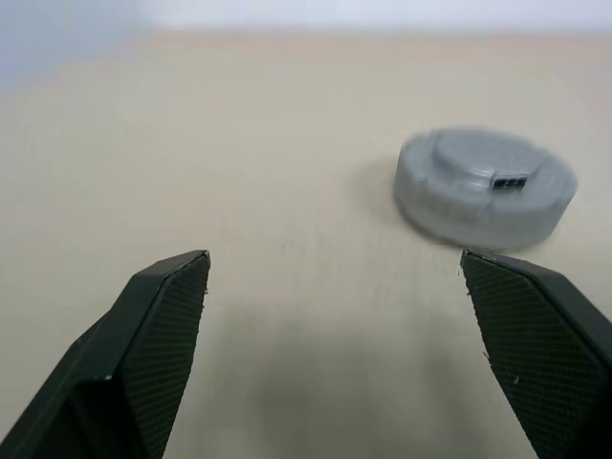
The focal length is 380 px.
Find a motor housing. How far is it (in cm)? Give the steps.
Position in the image: (477, 205)
Edge pixels: (395, 175), (569, 203)
Span in pixels = √((569 − 395)² + (203 − 175)²) = 176 px
Real span ≈ 8.4 cm
Distance from the camera = focal length × real span ÷ span in pixels = 380 × 8.4 ÷ 176 = 18.1 cm
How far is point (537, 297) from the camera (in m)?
0.071
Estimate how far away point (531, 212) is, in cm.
16.8
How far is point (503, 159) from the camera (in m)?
0.186
